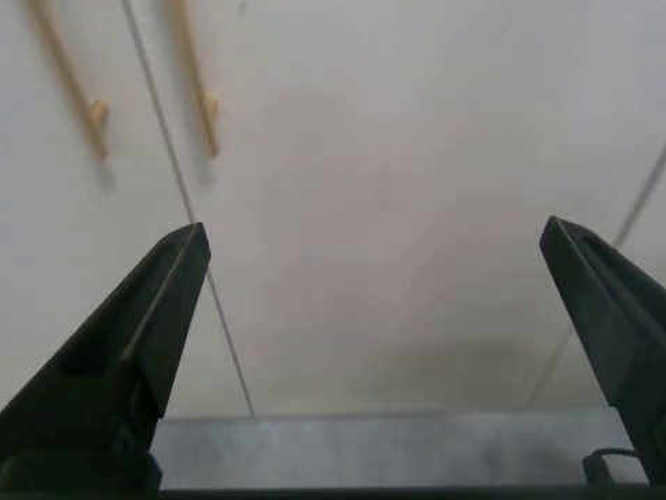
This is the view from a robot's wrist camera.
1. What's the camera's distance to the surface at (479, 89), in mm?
Somewhere near 314 millimeters.
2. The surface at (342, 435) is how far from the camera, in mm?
Roughly 755 millimeters from the viewpoint.
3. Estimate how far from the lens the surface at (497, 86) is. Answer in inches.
Close to 12.4 inches.
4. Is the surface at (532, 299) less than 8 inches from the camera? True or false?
false
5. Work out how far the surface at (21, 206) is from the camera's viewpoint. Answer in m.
Around 0.378 meters.
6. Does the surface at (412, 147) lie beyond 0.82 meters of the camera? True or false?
false
